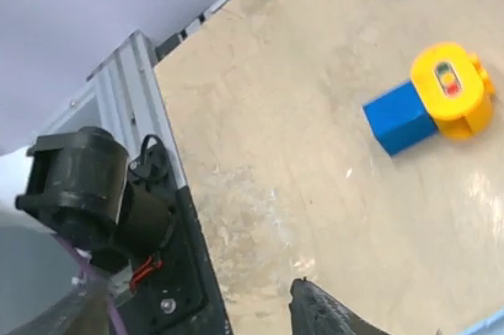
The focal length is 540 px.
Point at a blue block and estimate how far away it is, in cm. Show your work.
Pixel: (402, 124)
Edge pixels: (384, 93), (412, 144)
Span in the image = √((412 − 384)² + (144 − 93)²) = 58 px
Physical span ≈ 4.2 cm
Distance = focal length × physical span / span in the image = 540 × 4.2 / 58 = 39.1 cm
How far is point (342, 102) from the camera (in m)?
0.448
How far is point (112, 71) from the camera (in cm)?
68.6
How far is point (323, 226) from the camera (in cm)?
41.8
